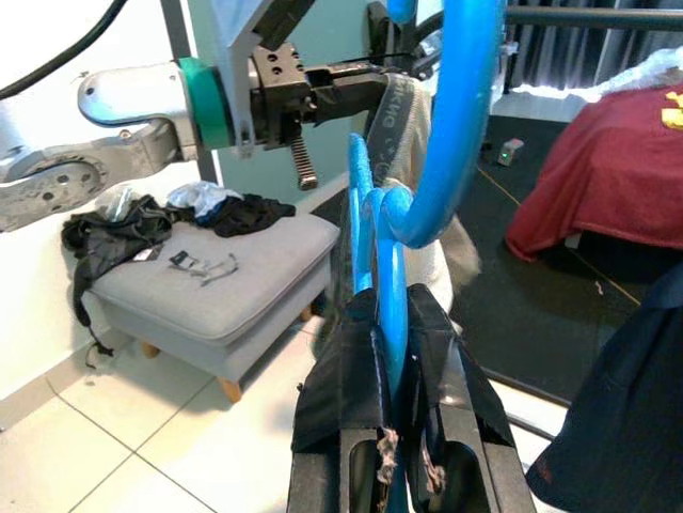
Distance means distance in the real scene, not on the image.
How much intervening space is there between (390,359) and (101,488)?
1048 mm

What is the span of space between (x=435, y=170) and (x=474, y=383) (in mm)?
35

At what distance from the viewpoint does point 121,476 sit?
2.921 ft

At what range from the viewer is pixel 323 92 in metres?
0.256

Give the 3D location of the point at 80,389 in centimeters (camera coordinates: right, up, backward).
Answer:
(-65.8, -35.5, -107.3)

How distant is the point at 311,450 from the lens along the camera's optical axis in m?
0.064

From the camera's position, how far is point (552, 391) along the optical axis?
40.60 inches

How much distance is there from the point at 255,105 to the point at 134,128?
2.56 inches

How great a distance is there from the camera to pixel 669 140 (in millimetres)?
1227

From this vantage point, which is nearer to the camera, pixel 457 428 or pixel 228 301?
pixel 457 428

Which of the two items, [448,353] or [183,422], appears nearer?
[448,353]

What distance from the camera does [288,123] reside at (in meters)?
0.252

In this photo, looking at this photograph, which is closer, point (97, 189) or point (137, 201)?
point (97, 189)

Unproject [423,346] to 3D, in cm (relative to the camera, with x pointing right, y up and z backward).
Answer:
(1.4, -1.7, -7.4)

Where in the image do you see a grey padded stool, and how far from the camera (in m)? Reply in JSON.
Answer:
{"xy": [215, 282], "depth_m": 0.934}

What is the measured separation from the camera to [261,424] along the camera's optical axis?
3.242ft

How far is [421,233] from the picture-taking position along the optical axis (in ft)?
0.219

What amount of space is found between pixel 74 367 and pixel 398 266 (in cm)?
125.9
